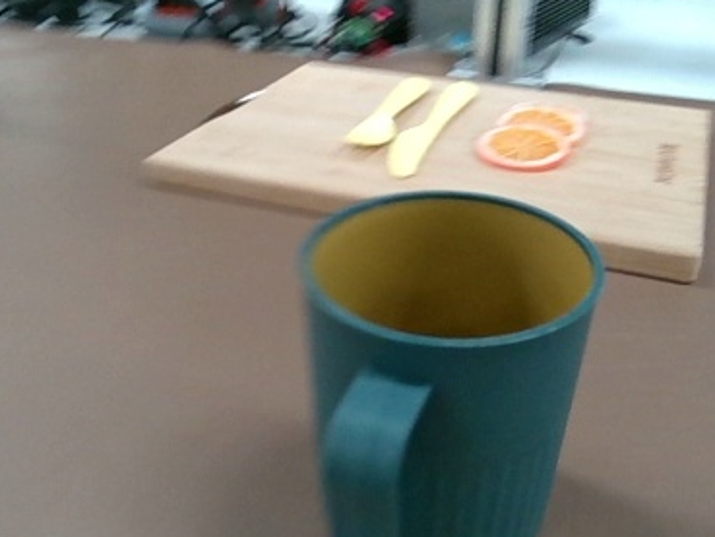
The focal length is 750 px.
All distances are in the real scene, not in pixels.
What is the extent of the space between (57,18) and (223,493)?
2.679ft

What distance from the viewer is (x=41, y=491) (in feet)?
0.850

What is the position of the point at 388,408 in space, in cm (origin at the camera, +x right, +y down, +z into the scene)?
(0.7, 3.3, 17.4)

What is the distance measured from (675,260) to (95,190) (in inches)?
13.54

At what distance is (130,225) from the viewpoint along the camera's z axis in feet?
1.431

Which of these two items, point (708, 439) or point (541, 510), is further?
point (708, 439)

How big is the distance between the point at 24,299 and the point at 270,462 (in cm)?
17.4

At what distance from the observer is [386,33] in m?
0.813

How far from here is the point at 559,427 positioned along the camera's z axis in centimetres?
20.8

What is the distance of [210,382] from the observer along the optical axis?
0.313m

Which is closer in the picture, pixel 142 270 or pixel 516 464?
pixel 516 464

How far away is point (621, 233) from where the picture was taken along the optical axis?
39.5 cm

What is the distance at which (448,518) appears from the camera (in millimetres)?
206

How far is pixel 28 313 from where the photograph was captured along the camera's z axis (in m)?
0.359

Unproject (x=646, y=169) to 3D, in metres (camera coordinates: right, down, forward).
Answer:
(0.177, -0.060, 0.465)

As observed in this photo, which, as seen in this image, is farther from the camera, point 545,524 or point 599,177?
point 599,177

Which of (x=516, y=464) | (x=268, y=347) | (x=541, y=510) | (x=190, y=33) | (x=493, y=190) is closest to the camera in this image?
(x=516, y=464)

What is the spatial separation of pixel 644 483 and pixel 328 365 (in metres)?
0.139

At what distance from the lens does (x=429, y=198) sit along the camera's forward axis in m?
0.238

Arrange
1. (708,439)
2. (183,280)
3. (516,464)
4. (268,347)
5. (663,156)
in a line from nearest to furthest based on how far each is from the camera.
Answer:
1. (516,464)
2. (708,439)
3. (268,347)
4. (183,280)
5. (663,156)

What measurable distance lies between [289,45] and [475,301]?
24.91 inches

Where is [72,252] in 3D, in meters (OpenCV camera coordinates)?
(-0.155, -0.008, 0.409)

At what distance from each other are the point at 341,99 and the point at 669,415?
367mm
